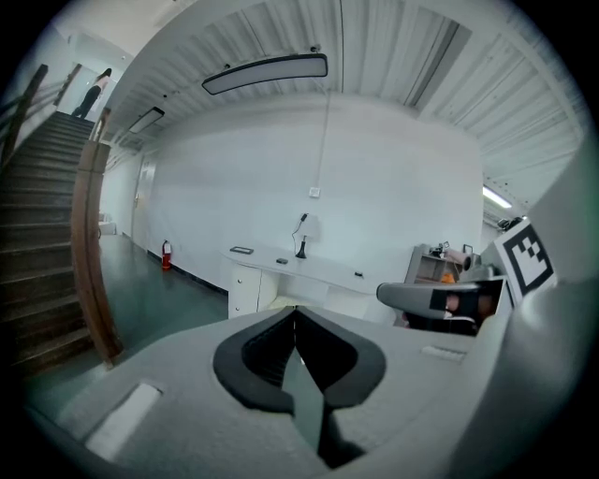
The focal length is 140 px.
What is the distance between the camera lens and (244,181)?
1.440 m

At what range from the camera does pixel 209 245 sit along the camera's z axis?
158.6 centimetres

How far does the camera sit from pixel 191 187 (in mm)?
1624

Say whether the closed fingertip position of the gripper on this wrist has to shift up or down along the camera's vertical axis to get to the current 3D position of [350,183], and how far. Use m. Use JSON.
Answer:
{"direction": "up", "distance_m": 0.557}

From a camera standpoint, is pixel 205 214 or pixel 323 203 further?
pixel 205 214

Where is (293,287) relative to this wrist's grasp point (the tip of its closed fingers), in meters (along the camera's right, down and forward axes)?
(-0.057, 0.447, 1.262)

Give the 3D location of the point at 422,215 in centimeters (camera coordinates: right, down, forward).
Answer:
(119.4, -21.5, 109.5)

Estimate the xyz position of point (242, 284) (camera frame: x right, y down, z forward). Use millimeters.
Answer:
(-380, 323, 908)

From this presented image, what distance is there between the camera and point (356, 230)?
1235 mm

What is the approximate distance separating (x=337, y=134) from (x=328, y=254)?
3.980ft

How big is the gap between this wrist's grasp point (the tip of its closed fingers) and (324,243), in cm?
121.2

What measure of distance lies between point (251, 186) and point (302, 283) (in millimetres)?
1147

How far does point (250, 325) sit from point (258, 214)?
1.432 meters

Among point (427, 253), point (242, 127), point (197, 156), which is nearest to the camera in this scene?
point (427, 253)

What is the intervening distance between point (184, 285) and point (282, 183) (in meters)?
1.793

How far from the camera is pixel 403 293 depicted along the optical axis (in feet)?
0.384

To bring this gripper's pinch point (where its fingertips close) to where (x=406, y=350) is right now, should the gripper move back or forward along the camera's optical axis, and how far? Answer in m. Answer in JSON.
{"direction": "back", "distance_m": 0.068}

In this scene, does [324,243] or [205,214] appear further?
[205,214]

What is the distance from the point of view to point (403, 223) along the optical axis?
114.0 cm

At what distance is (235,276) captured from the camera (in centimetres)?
92.3

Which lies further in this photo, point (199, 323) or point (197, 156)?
point (197, 156)

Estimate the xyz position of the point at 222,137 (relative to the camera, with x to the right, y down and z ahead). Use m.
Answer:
(-0.996, -1.328, 1.492)

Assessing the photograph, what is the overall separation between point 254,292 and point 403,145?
6.252 feet

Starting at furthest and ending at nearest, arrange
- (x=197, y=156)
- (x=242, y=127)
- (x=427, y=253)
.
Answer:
(x=197, y=156)
(x=242, y=127)
(x=427, y=253)

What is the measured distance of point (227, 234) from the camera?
1514mm

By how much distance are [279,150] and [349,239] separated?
116.0 centimetres

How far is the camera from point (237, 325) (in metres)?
0.068
